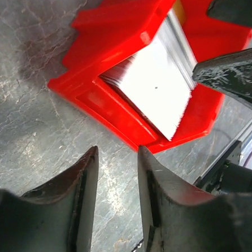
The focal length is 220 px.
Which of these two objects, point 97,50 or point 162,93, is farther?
point 162,93

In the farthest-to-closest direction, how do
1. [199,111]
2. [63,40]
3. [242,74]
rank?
1. [199,111]
2. [63,40]
3. [242,74]

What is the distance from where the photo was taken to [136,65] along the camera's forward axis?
0.14 meters

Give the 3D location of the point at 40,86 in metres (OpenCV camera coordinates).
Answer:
(-0.062, -0.029, 0.157)

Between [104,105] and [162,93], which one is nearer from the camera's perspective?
[104,105]

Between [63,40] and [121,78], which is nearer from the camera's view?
[121,78]

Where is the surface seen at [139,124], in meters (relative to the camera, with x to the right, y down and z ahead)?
(0.010, -0.001, 0.170)

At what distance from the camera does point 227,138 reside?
470mm

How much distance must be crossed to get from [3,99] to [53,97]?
3.5 cm

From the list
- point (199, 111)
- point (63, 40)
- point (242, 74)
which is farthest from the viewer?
point (199, 111)

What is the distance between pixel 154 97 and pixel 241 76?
5.8 centimetres

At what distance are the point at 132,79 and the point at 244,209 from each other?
11.7 centimetres

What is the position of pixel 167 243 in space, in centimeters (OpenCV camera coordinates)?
(1.2, 3.4, 6.3)

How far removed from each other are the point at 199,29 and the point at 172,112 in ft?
0.40

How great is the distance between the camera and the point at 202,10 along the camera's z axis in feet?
0.80

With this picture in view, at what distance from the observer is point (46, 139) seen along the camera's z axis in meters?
0.17

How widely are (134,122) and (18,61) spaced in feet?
0.29

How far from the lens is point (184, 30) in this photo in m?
0.26

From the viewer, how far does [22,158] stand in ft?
0.53

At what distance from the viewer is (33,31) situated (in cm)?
14.5

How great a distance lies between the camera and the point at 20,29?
13.8 centimetres

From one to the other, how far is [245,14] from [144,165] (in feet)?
0.51

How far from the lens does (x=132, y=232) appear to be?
0.962ft
